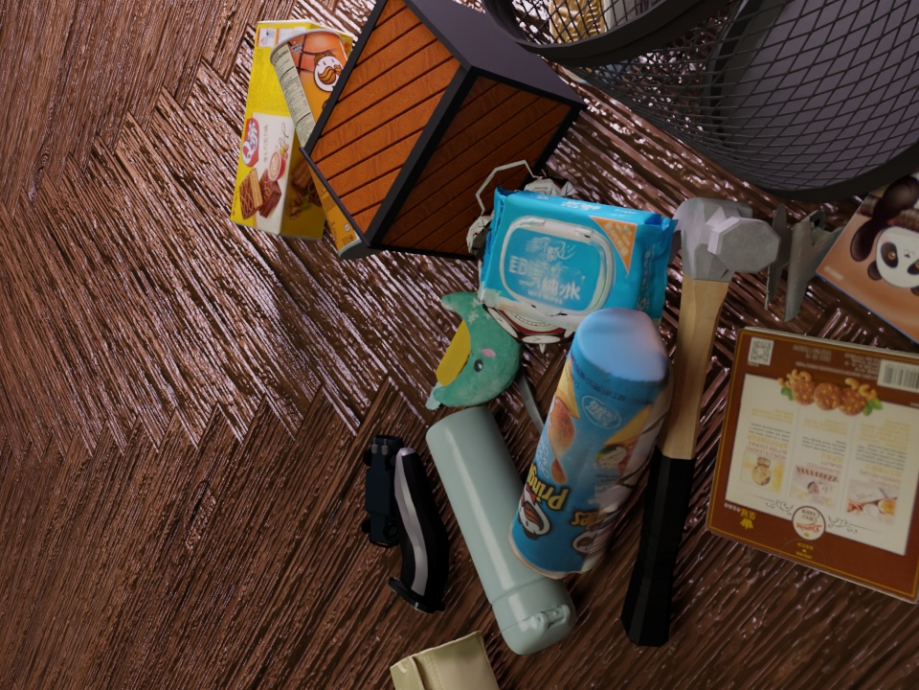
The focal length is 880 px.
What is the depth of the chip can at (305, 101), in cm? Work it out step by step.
Opposite edges: (318, 29), (343, 259)
Real size across the view ≈ 23.2 cm
Size in pixels = √((343 - 318)² + (259 - 29)²) = 231 px
Depth = focal length × real size / size in pixels = 880 × 23.2 / 231 = 88.4 cm
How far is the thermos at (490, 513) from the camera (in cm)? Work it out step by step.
Opposite edges: (450, 414), (547, 647)
Real size across the view ≈ 21.7 cm
Size in pixels = √((547 - 450)² + (647 - 414)²) = 252 px
Depth = focal length × real size / size in pixels = 880 × 21.7 / 252 = 75.8 cm
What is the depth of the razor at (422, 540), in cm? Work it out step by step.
Opposite edges: (418, 453), (412, 606)
Real size across the view ≈ 14.7 cm
Size in pixels = √((418 - 412)² + (606 - 453)²) = 153 px
Depth = focal length × real size / size in pixels = 880 × 14.7 / 153 = 84.5 cm
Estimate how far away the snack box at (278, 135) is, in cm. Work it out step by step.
Opposite edges: (307, 20), (274, 234)
Real size across the view ≈ 24.4 cm
Size in pixels = √((307 - 274)² + (234 - 20)²) = 217 px
Depth = focal length × real size / size in pixels = 880 × 24.4 / 217 = 98.9 cm
